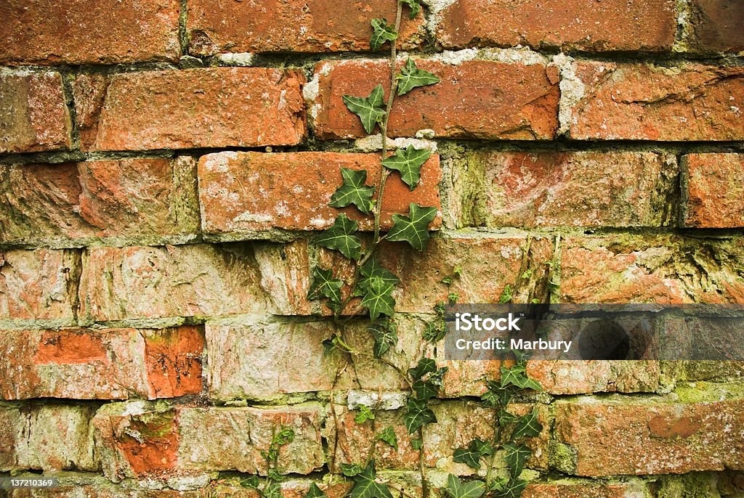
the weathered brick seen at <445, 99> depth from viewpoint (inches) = 23
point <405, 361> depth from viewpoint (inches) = 24
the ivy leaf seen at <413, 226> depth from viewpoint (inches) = 23
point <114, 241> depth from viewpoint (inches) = 24
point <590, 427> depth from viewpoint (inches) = 23
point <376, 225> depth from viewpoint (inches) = 23
